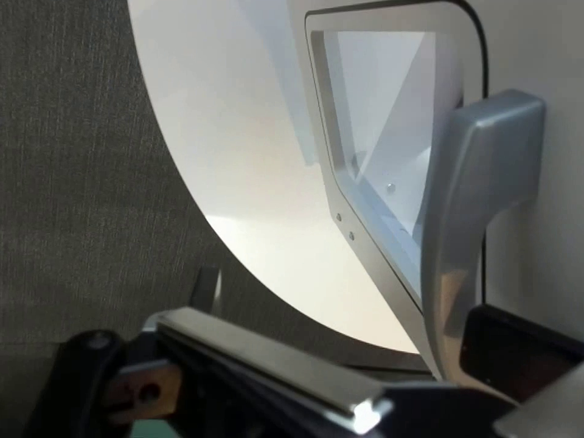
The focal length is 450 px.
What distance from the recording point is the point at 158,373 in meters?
0.109

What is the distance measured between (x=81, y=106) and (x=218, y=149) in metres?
0.814

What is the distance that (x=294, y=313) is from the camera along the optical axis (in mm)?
1586

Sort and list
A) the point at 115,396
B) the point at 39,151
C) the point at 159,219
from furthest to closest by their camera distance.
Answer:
the point at 159,219 → the point at 39,151 → the point at 115,396

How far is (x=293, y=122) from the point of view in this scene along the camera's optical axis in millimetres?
444

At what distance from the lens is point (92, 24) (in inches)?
39.30

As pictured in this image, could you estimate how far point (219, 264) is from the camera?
1408 millimetres

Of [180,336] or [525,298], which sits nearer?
[180,336]

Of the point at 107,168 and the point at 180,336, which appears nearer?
the point at 180,336

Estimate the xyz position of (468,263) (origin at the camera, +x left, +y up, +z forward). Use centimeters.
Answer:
(-5.1, -1.3, 13.3)

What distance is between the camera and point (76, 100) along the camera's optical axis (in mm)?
1073

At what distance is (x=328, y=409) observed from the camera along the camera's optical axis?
80 millimetres

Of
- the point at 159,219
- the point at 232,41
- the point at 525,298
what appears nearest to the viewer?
the point at 525,298

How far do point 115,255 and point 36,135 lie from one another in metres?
0.410

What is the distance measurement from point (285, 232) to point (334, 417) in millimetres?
427

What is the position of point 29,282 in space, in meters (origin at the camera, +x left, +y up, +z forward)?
(0.801, -0.194, 1.304)

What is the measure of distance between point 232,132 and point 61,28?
31.75 inches

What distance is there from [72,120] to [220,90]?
85.0cm

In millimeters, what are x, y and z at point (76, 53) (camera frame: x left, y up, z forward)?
(510, 391, 1021)

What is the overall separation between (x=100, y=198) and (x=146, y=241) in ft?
0.615

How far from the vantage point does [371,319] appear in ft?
1.982

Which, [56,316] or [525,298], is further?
[56,316]

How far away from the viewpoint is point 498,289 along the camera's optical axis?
5.63 inches
